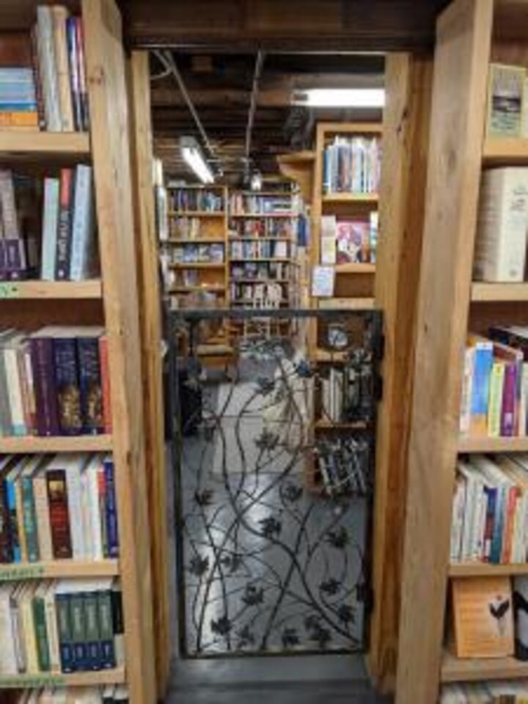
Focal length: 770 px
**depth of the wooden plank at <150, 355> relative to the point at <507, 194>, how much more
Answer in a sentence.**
Compared with the point at <507, 194>, the wooden plank at <150, 355> is farther from the lens by 1.3 ft.

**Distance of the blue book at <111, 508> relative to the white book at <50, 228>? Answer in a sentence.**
The white book at <50, 228> and the blue book at <111, 508> sit about 2.2 ft from each other.

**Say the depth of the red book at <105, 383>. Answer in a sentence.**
The red book at <105, 383> lies at roughly 5.9 ft from the camera.

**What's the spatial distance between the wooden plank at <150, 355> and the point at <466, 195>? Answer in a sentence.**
The distance separating the wooden plank at <150, 355> and the point at <466, 195> is roughly 3.1 ft.

